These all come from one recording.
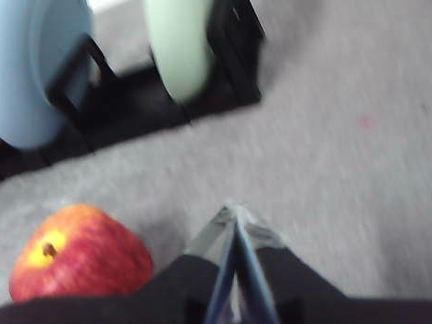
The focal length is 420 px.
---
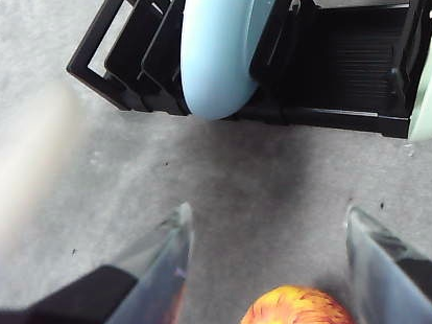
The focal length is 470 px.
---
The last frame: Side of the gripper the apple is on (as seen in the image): right
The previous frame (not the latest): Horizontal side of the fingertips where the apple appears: left
